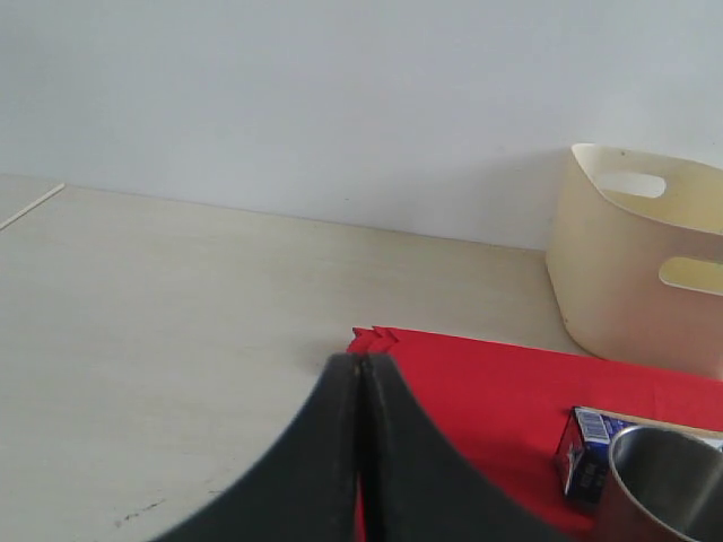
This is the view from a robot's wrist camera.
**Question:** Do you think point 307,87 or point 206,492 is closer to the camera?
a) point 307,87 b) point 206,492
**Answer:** b) point 206,492

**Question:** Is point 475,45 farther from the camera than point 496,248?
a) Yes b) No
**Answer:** b) No

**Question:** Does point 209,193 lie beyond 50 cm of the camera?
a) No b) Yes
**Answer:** b) Yes

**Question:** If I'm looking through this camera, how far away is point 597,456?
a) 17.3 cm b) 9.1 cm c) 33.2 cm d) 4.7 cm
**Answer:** c) 33.2 cm

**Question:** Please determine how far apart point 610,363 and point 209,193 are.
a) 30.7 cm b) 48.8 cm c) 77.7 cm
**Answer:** b) 48.8 cm

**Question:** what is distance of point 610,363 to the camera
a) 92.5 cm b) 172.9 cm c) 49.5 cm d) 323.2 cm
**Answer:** c) 49.5 cm

